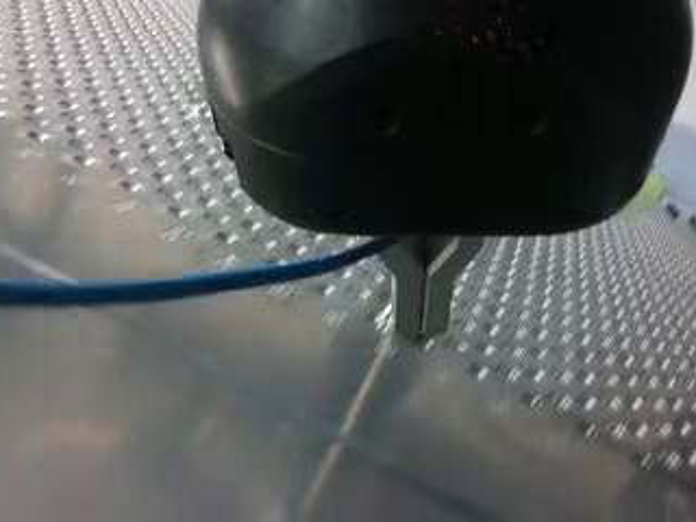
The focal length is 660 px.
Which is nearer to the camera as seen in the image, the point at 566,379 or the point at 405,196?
the point at 405,196

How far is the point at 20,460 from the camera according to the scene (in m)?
0.122

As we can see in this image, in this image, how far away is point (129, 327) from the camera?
0.557 feet

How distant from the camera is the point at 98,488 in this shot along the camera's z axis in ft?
0.404

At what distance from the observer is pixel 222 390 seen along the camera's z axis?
0.531 ft

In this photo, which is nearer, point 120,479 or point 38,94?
point 120,479

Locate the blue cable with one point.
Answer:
(122, 288)

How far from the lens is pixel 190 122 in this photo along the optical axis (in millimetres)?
333

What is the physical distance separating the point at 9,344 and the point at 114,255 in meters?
0.054

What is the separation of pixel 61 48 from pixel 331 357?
0.255 metres

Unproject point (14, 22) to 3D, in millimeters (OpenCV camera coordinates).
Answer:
(-176, -125, 360)

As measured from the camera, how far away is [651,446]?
0.734ft

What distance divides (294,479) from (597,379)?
0.156 m

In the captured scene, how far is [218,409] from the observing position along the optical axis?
6.11 inches

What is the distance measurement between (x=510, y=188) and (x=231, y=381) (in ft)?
0.337

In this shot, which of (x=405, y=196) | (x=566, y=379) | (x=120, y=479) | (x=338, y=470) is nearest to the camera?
(x=405, y=196)

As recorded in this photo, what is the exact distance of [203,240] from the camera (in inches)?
9.00

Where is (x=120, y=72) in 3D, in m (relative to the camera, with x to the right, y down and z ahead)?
(-0.121, -0.100, 0.361)
